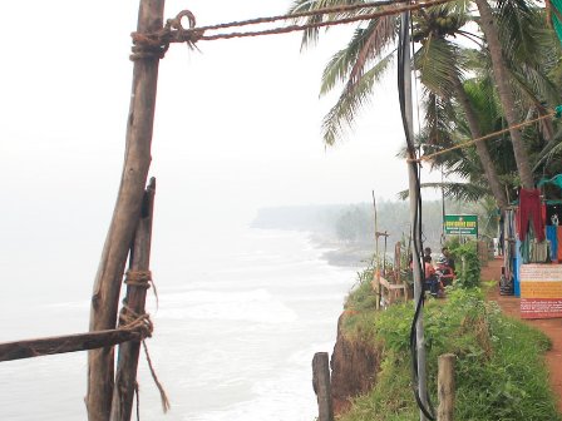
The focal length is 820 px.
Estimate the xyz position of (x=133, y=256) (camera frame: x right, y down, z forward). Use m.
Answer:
(-0.46, 0.15, 2.71)

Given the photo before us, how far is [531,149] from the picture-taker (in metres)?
23.1

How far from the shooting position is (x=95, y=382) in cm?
271

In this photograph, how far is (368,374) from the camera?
42.0 ft

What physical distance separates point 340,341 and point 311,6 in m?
6.29

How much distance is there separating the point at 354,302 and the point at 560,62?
24.5ft

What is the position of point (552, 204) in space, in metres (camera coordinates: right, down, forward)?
(5.73, -0.14, 16.76)

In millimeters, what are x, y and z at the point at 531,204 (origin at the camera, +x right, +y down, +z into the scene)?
(4619, -124, 14718)

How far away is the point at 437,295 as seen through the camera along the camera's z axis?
16341mm

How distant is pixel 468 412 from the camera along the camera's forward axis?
696 cm

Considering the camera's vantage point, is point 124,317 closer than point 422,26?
Yes

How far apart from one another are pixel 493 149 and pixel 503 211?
17.9ft

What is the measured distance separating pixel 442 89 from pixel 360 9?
13.9 meters

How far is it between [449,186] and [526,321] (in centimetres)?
1312

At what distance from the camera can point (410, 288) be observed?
1609 centimetres

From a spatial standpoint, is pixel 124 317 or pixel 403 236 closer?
pixel 124 317

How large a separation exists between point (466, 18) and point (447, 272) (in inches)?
219

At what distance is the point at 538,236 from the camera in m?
14.9

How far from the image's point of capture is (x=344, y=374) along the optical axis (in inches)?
570

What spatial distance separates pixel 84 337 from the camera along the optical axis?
2.46 m

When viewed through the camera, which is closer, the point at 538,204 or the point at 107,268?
the point at 107,268

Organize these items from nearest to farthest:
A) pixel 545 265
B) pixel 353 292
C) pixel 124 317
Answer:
pixel 124 317 < pixel 545 265 < pixel 353 292

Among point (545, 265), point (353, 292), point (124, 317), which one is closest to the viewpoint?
point (124, 317)
